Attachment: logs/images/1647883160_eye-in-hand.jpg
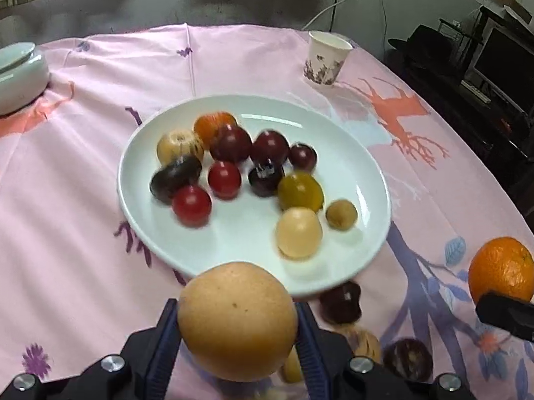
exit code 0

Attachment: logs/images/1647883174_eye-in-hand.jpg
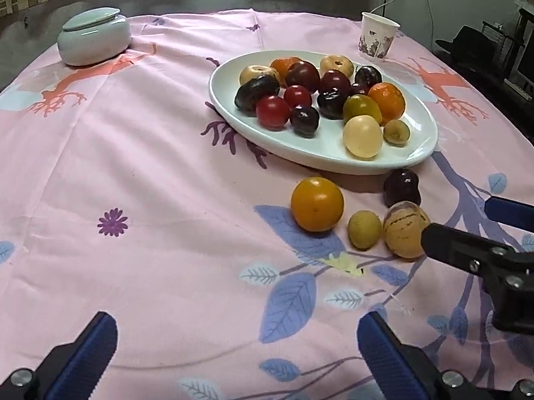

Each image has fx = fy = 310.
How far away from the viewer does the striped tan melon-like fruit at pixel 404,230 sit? Estimated at 18.7 centimeters.
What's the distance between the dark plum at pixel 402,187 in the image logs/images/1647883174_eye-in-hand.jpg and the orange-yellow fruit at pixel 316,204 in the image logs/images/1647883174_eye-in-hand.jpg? I'd say 8.4 centimeters.
